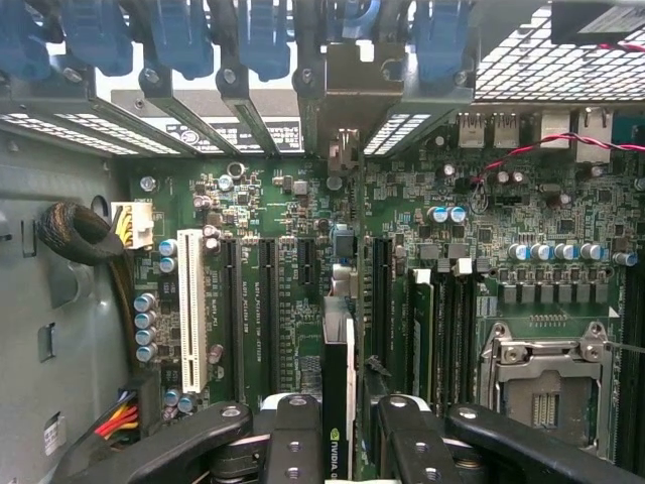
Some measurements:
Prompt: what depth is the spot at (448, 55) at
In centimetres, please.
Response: 9.5 cm.

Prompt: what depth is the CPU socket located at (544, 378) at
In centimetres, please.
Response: 22.2 cm.

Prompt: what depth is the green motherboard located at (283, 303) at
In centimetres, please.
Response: 21.9 cm.

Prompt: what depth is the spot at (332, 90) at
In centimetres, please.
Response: 10.4 cm.

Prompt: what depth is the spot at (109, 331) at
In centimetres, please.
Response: 20.3 cm.

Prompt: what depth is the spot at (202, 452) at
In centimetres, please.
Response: 8.5 cm.

